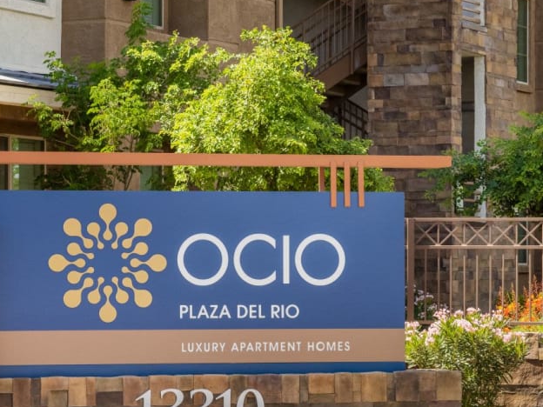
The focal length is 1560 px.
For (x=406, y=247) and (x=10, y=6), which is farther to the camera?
(x=10, y=6)

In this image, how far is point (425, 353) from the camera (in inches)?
571

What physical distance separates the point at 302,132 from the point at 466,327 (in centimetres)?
587

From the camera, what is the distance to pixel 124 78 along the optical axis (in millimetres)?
21253

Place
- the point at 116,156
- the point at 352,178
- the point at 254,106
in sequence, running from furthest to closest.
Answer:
the point at 352,178, the point at 254,106, the point at 116,156

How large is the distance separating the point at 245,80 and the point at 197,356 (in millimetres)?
6660

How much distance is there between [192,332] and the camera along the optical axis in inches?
538

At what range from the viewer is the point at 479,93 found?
27091mm

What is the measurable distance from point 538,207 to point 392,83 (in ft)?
10.9

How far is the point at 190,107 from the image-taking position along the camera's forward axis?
788 inches

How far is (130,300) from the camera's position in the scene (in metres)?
13.6

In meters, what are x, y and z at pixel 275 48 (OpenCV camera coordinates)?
(0.05, -2.00, 20.19)

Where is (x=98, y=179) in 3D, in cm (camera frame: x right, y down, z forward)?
(-240, -33, 2165)

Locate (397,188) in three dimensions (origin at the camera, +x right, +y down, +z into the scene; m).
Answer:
(2.02, -0.24, 25.37)

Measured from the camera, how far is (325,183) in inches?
850

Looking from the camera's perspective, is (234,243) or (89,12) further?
(89,12)

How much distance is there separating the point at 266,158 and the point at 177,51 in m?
8.06

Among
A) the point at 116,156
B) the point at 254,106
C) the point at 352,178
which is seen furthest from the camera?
the point at 352,178

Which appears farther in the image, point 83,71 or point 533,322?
point 83,71

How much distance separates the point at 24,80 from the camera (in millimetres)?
20436

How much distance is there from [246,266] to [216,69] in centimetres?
818

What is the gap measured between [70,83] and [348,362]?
8.39 metres

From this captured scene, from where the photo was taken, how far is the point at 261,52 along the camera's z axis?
1999 centimetres
